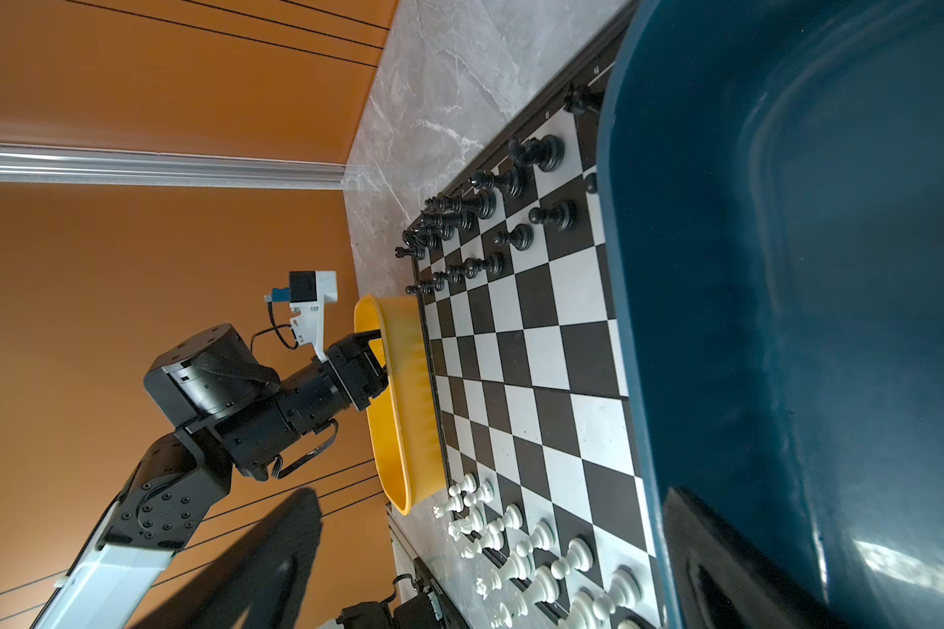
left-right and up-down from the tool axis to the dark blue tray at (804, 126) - Right by 105 mm, up by 84 mm
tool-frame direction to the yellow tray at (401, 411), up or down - Down
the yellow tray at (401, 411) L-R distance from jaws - Left by 91 mm
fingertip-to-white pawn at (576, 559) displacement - Right by 52 mm, down by 128 mm, forward by 58 mm
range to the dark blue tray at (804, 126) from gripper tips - 150 mm
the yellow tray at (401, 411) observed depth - 382 mm
